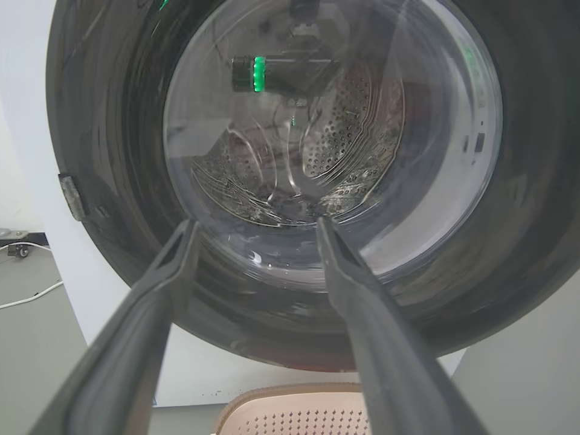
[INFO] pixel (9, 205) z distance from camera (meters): 0.859
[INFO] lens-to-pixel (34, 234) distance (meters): 0.918
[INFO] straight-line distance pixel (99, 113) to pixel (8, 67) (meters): 0.099
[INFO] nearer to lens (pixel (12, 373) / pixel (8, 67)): pixel (8, 67)
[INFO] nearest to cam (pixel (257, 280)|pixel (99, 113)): pixel (99, 113)
